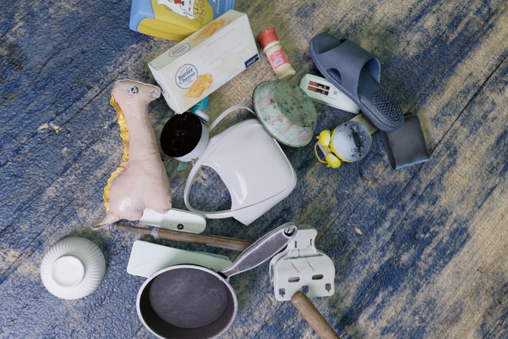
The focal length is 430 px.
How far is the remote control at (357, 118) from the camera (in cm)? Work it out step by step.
Edge pixels: (322, 152), (370, 121)
Actual size across the line of sight ≈ 12.4 cm
Apparent size = √((370 − 322)² + (152 − 121)²) = 57 px
Depth = focal length × actual size ÷ apparent size = 430 × 12.4 ÷ 57 = 93.5 cm
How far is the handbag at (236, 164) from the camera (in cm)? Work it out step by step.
Edge pixels: (189, 210), (279, 143)
Actual size across the line of sight ≈ 22.5 cm
Apparent size = √((279 − 189)² + (210 − 143)²) = 112 px
Depth = focal length × actual size ÷ apparent size = 430 × 22.5 ÷ 112 = 86.4 cm
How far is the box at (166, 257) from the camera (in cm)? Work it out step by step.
Edge pixels: (132, 245), (231, 263)
Actual size across the line of sight ≈ 19.5 cm
Apparent size = √((231 − 132)² + (263 − 245)²) = 101 px
Depth = focal length × actual size ÷ apparent size = 430 × 19.5 ÷ 101 = 83.0 cm
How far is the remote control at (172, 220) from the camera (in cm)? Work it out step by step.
Edge pixels: (142, 213), (206, 225)
Actual size across the line of sight ≈ 12.7 cm
Apparent size = √((206 − 142)² + (225 − 213)²) = 65 px
Depth = focal length × actual size ÷ apparent size = 430 × 12.7 ÷ 65 = 84.0 cm
